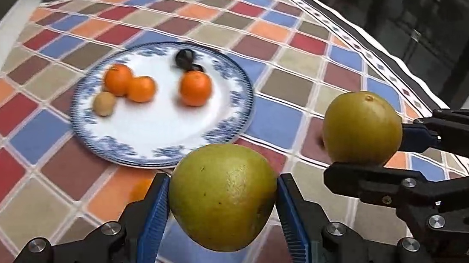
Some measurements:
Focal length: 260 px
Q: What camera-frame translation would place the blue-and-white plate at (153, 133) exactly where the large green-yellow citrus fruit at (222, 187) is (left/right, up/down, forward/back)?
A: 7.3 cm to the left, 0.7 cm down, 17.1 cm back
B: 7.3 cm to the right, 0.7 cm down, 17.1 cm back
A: B
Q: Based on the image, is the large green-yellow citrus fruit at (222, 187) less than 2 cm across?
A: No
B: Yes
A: A
